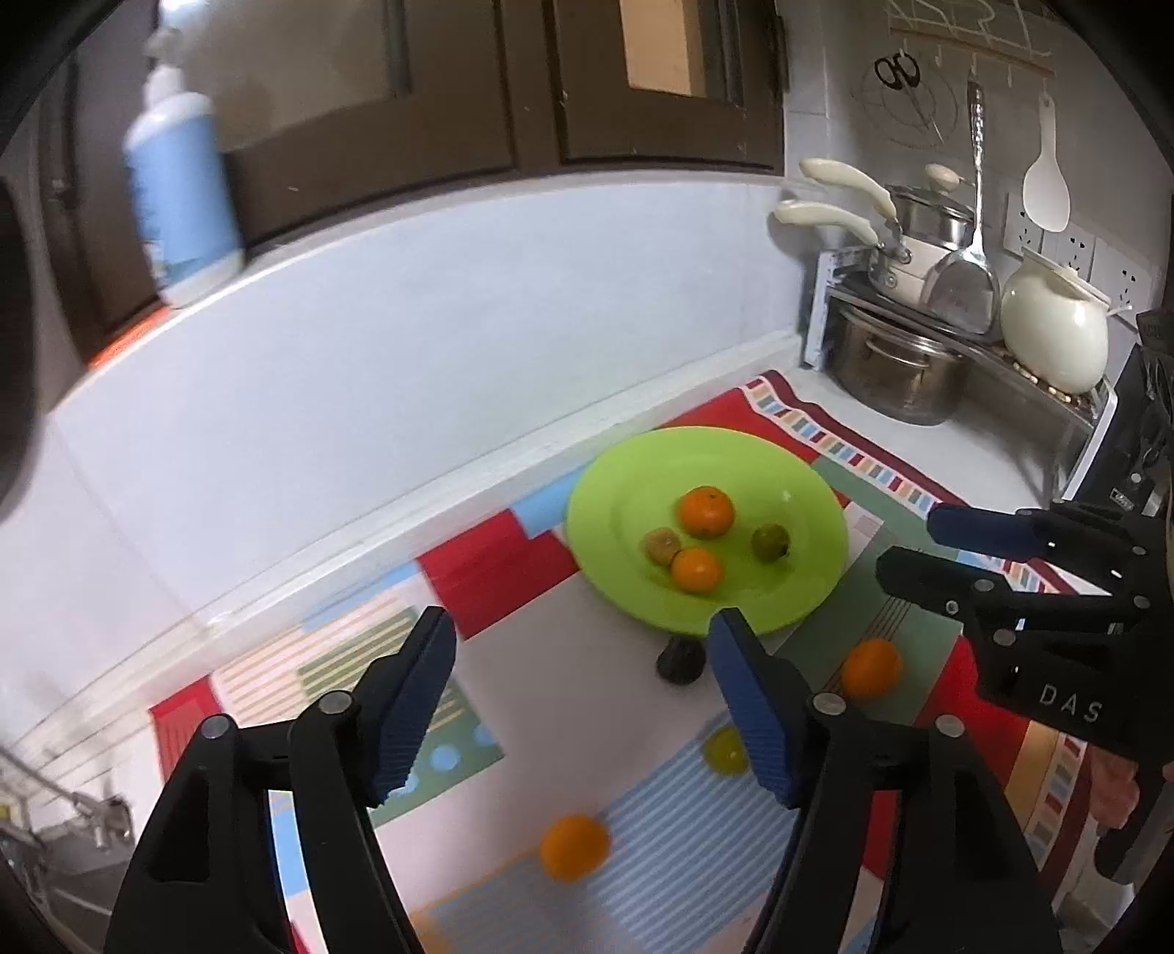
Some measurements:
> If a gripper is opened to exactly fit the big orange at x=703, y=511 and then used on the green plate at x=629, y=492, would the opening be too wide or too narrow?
too narrow
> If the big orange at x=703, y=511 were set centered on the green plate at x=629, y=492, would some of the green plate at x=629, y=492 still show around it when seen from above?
yes
